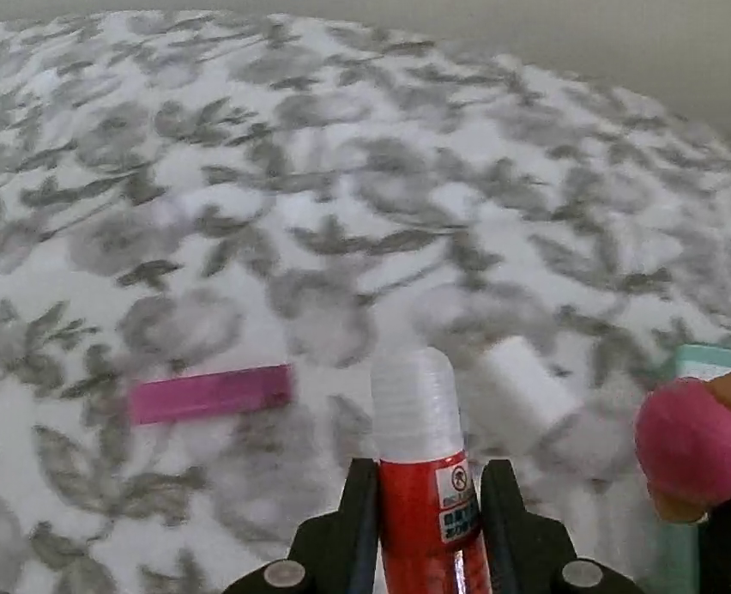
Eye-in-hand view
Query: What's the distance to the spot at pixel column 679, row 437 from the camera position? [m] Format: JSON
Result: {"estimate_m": 0.109}
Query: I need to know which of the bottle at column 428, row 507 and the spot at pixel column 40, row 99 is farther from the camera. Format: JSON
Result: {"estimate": "spot at pixel column 40, row 99"}
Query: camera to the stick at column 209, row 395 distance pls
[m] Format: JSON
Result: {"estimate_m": 0.232}
